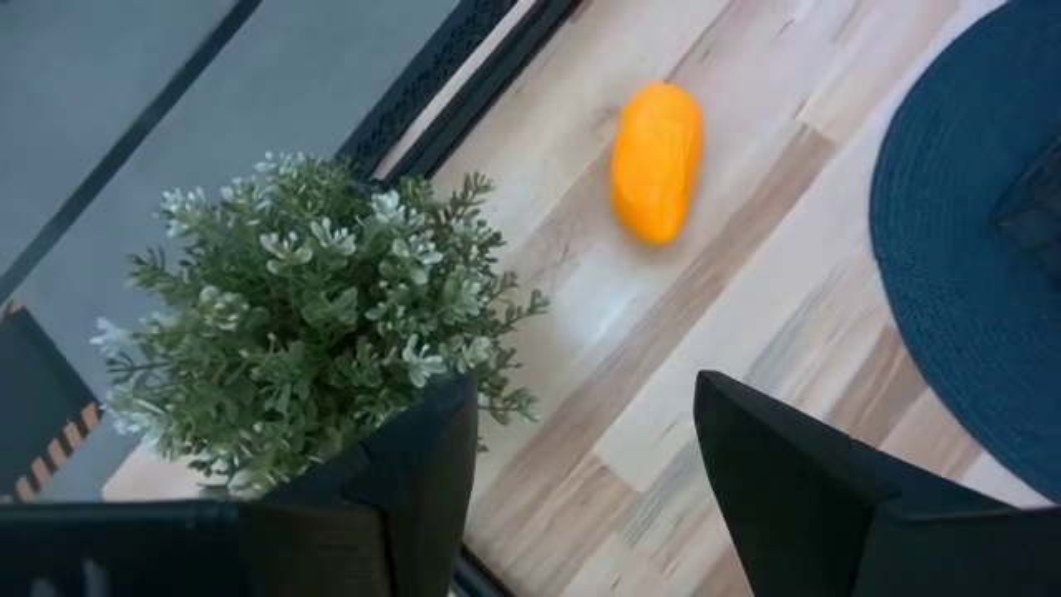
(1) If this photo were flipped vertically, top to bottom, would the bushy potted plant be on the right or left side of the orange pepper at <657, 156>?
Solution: Left.
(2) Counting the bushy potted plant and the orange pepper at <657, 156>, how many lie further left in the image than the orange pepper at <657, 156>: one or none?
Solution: One.
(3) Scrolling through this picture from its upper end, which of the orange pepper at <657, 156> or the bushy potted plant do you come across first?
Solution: The orange pepper.
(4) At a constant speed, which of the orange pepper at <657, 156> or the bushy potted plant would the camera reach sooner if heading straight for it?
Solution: The bushy potted plant.
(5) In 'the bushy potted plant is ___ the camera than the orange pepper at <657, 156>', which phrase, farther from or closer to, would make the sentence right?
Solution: Closer to.
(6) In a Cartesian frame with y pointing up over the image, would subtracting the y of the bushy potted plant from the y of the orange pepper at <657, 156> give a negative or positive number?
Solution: Positive.
